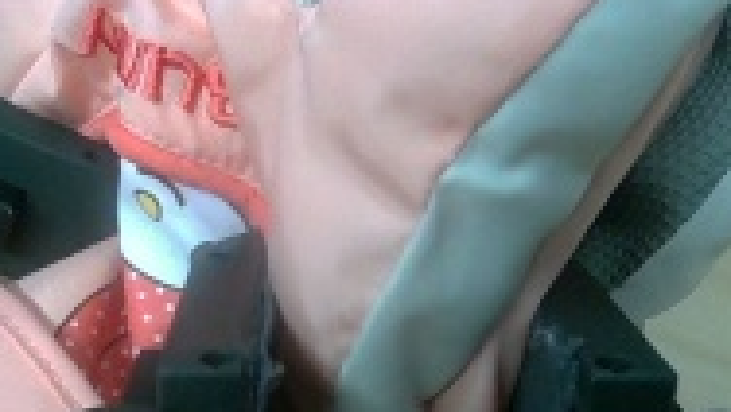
What's the camera's distance to point 394,184 (centimetres)? about 7.7 cm
What's the camera depth reading for point 464,378 (centimetres)? about 8.6 cm
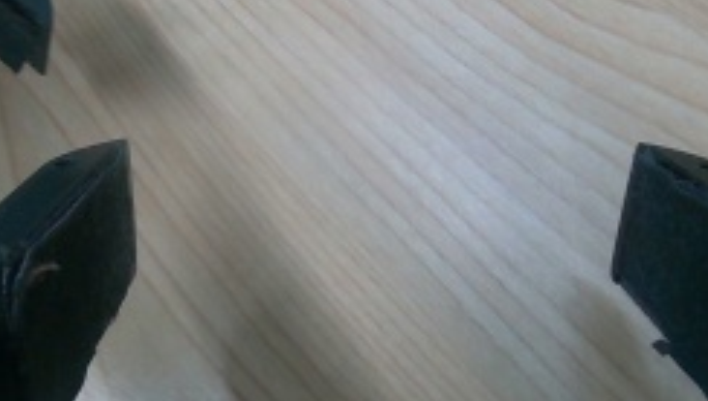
What's the camera's distance to point 413,120 (centimetres)? about 13.7 cm
What's the camera depth reading for point 140,33 (centimetres)? about 16.1 cm
